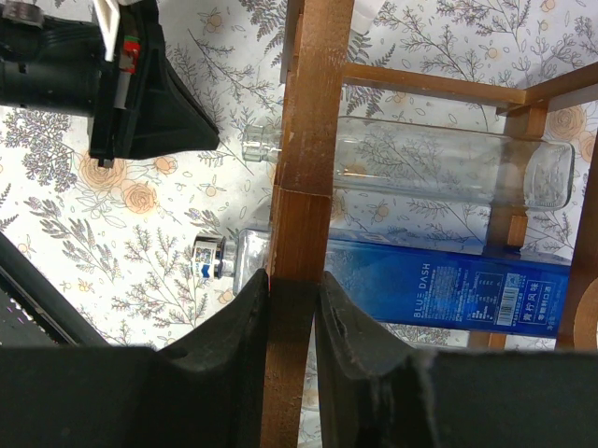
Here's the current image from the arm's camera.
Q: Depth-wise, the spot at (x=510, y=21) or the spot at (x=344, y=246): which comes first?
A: spot at (x=344, y=246)
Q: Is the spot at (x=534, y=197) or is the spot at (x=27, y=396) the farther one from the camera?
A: spot at (x=534, y=197)
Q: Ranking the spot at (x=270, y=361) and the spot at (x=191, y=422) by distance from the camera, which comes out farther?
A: spot at (x=270, y=361)
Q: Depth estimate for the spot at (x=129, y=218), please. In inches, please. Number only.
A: 14
